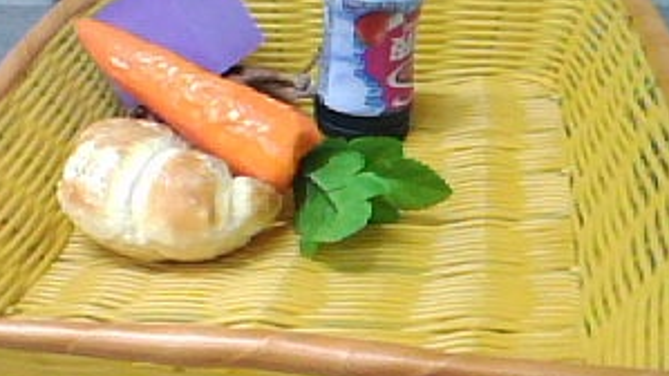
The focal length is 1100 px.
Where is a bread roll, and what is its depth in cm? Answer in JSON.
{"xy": [139, 189], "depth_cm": 43.0}
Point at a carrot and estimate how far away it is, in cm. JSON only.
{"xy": [245, 126], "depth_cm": 47.0}
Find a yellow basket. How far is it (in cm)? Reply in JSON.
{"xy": [582, 294], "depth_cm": 41.4}
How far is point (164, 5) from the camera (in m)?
0.547
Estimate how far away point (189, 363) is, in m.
0.288
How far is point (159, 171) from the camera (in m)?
0.433
